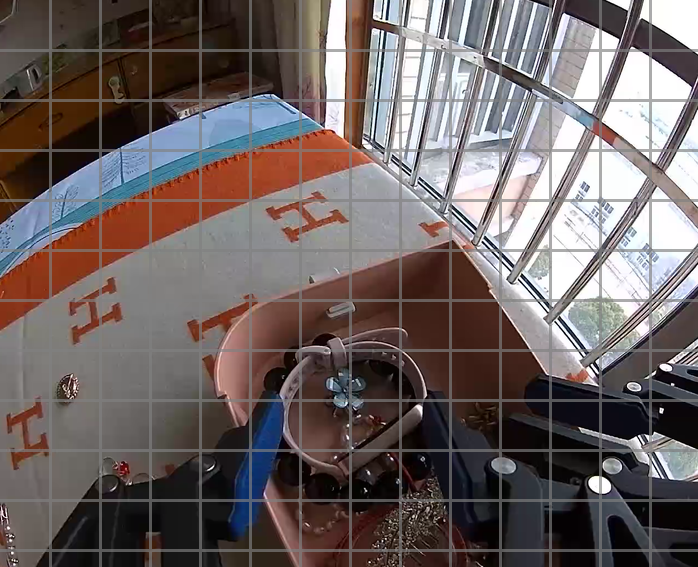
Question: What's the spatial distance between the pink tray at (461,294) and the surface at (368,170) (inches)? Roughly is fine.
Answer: Roughly 6 in.

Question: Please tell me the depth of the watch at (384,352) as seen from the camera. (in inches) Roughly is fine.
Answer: Roughly 6 in.

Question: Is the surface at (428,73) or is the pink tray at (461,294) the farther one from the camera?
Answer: The surface at (428,73).

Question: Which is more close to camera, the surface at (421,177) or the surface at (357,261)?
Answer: The surface at (357,261).

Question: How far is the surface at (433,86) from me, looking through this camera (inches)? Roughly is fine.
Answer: Roughly 24 in.

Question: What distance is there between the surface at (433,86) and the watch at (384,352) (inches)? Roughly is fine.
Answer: Roughly 26 in.

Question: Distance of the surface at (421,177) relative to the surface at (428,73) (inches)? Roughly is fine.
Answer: Roughly 11 in.

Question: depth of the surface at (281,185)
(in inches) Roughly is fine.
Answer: Roughly 11 in.

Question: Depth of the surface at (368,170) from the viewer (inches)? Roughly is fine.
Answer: Roughly 11 in.

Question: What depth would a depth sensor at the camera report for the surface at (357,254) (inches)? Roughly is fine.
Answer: Roughly 9 in.

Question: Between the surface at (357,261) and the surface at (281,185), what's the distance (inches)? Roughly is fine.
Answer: Roughly 4 in.

